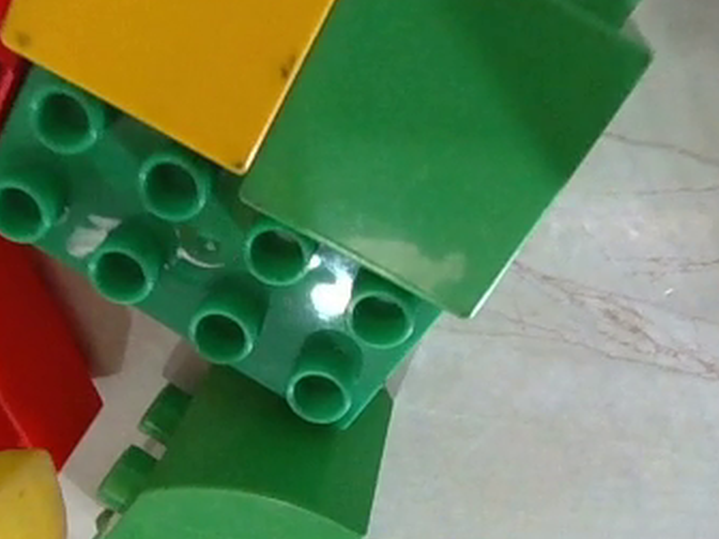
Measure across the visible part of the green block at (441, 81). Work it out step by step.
True span ≈ 3.1 cm
Edge pixels: (327, 20), (584, 158)
Apparent span = √((584 − 327)² + (158 − 20)²) = 292 px
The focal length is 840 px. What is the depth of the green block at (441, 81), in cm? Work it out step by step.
Distance = focal length × true span / apparent span = 840 × 3.1 / 292 = 8.9 cm
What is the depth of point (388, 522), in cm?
15.7
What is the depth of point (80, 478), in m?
0.162
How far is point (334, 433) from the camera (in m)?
0.129
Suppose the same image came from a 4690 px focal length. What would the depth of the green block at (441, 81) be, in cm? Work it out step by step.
Distance = focal length × true span / apparent span = 4690 × 3.1 / 292 = 49.8 cm
